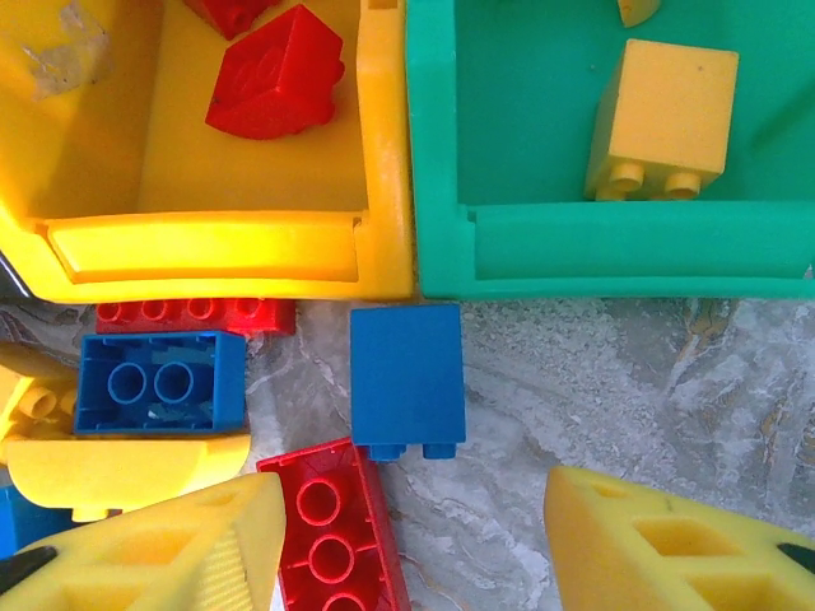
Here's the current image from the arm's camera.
depth from camera for the yellow brick near column 662, row 115
[A] 0.072 m
[B] 0.141 m
[C] 0.036 m
[B]
depth from camera for the green bin near column 433, row 152
[A] 0.478 m
[B] 0.114 m
[C] 0.233 m
[B]
depth from camera for the yellow bin near column 381, row 152
[A] 0.067 m
[B] 0.199 m
[C] 0.116 m
[C]
depth from camera for the upturned red brick near column 334, row 528
[A] 0.099 m
[B] 0.145 m
[C] 0.068 m
[D] 0.047 m
[B]
depth from camera for the blue brick near column 408, row 376
[A] 0.139 m
[B] 0.411 m
[C] 0.239 m
[A]
Need to align with the yellow bin near column 381, row 152: what's my horizontal and vertical correction?
[A] left: 0.007 m; down: 0.055 m
[B] left: 0.007 m; up: 0.055 m
[B]
What's the horizontal offset of the yellow brick near column 662, row 115 from the tool tip in this view?
[A] left: 0.072 m
[B] right: 0.072 m
[B]
